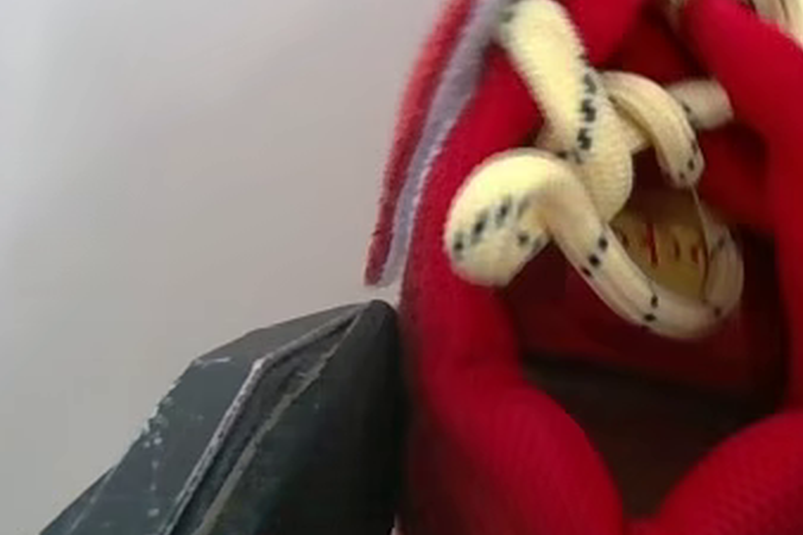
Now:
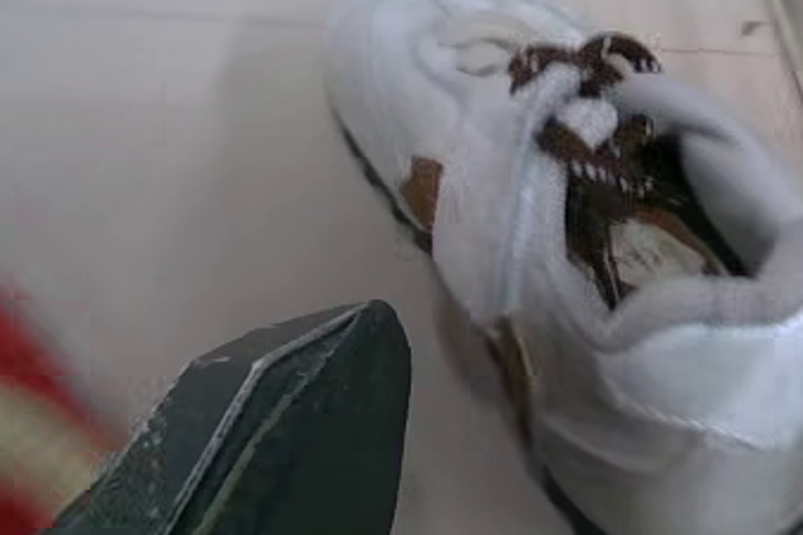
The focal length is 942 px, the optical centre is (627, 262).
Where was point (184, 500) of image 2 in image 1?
on the gripper
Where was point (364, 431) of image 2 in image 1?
on the gripper
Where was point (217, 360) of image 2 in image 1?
on the gripper
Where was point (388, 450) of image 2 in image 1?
on the gripper
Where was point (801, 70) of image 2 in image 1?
out of view
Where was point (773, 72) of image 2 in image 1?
out of view
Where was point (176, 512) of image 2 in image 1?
on the gripper
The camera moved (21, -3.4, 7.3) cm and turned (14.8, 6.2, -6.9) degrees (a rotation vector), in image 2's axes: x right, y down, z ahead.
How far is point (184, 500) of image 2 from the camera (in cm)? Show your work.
In image 1: it moves with the camera, so can't triangulate
Depth by eye ≈ 6.1 cm
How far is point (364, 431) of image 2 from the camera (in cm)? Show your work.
In image 1: it moves with the camera, so can't triangulate
Depth by eye ≈ 8.6 cm
